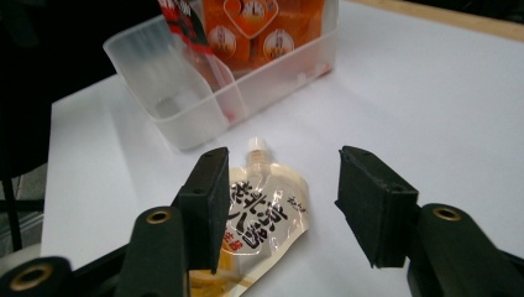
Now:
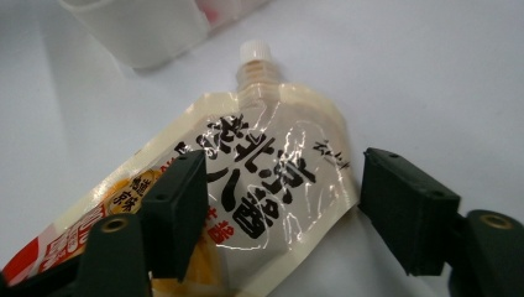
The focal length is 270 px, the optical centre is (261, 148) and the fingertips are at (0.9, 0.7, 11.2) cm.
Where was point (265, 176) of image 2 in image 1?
[260, 216]
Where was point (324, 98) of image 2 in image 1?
[296, 172]
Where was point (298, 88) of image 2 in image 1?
[281, 166]
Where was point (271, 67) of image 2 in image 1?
[266, 154]
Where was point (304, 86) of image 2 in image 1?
[285, 165]
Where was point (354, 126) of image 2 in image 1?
[312, 189]
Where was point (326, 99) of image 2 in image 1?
[297, 173]
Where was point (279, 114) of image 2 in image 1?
[270, 181]
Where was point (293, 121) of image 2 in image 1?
[277, 186]
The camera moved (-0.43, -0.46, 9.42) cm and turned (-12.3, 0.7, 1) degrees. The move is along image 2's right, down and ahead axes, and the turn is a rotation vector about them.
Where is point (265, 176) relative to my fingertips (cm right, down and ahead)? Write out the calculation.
Match in image 1: (260, 216)
Lens distortion: small
Without the rotation = (260, 216) rotated by (12.3, -0.7, -1) degrees = (257, 157)
Shift in y = 157 − 176 = -19 px
Pixels from centre = 157 − 148 = 9 px
Depth = (focal length × move down − pixels from centre × move ahead) ÷ shift = (270 × (-0.46) − 9 × 9.42) ÷ (-19) = (-124.2 − 84.78) ÷ (-19) = -208.98 ÷ (-19) = 11.0 cm
Right of the camera = (x − centre x) × depth ÷ focal length = (265 − 261) × 11.0 ÷ 270 = 0.2 cm
Down from the camera = (y − centre y) × depth ÷ focal length = (176 − 148) × 11.0 ÷ 270 = 1.1 cm
From the fingertips = (right, down, depth) − fingertips = (0.2, 1.1, 11.0) − (0.9, 0.7, 11.2) = (-0.7, 0.4, -0.2) cm
Would the fingertips close on that exact spot? yes
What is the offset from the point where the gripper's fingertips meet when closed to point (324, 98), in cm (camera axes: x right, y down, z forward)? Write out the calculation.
Match in image 1: (296, 172)
Lens distortion: small
Without the rotation = (296, 172) rotated by (12.3, -0.7, -1) degrees = (293, 113)
Shift in x = 293 − 324 = -31 px
Pixels from centre = 293 − 261 = 32 px
Depth = (focal length × move right − pixels from centre × move ahead) ÷ shift = (270 × (-0.43) − 32 × 9.42) ÷ (-31) = (-116.1 − 301.44) ÷ (-31) = -417.54 ÷ (-31) = 13.5 cm
Right of the camera = (x − centre x) × depth ÷ focal length = (324 − 261) × 13.5 ÷ 270 = 3.1 cm
Down from the camera = (y − centre y) × depth ÷ focal length = (98 − 148) × 13.5 ÷ 270 = -2.5 cm
From the fingertips = (right, down, depth) − fingertips = (3.1, -2.5, 13.5) − (0.9, 0.7, 11.2) = (2.2, -3.2, 2.3) cm
Would the fingertips close on that exact spot? no
